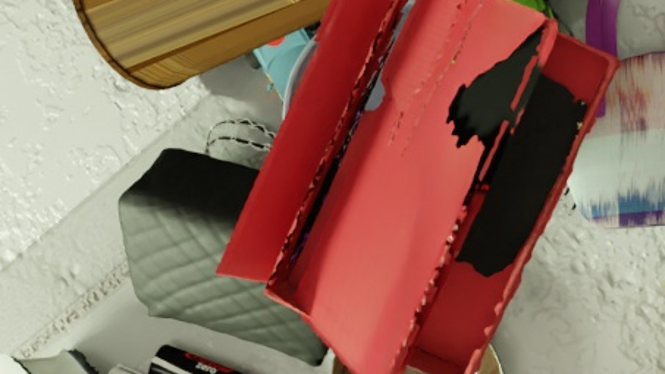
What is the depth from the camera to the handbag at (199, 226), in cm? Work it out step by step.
Edge pixels: (164, 149), (320, 364)
True size across the line of sight ≈ 17.9 cm
Apparent size = √((320 − 164)² + (364 − 149)²) = 266 px
Focal length ≈ 1350 px
Distance from the camera = focal length × true size / apparent size = 1350 × 17.9 / 266 = 90.8 cm
